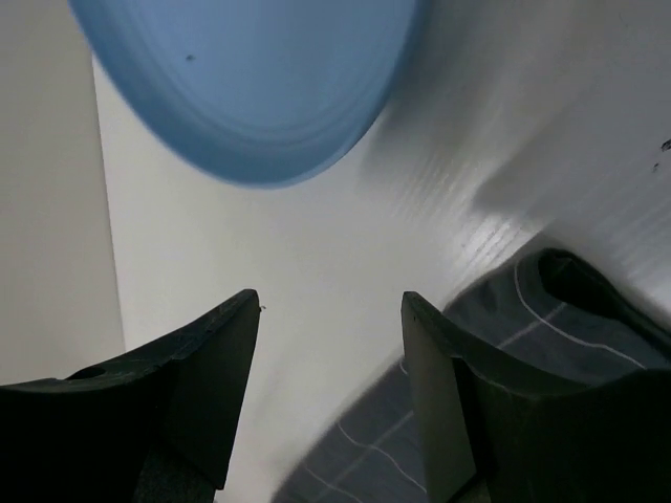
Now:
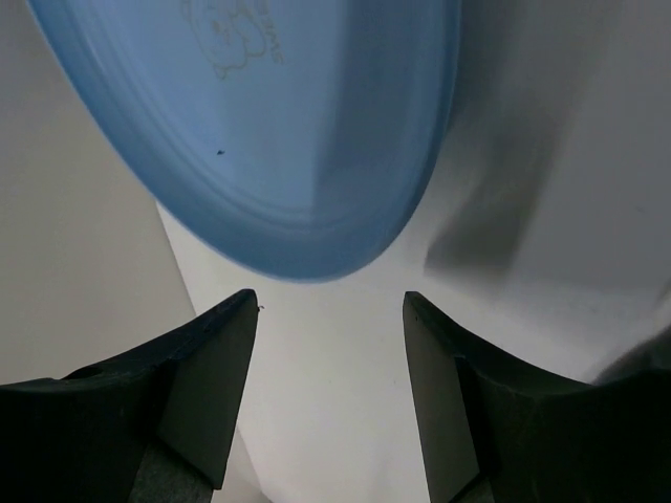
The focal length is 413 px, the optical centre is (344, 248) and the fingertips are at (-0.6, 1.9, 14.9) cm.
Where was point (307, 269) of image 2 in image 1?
[255, 176]
